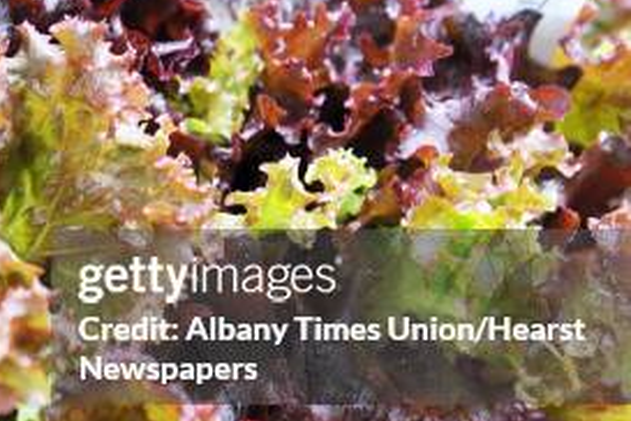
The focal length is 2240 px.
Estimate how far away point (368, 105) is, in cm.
47.6
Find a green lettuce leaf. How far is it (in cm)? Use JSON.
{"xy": [86, 146], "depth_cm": 43.8}
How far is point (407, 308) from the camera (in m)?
0.459
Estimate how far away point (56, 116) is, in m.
0.440
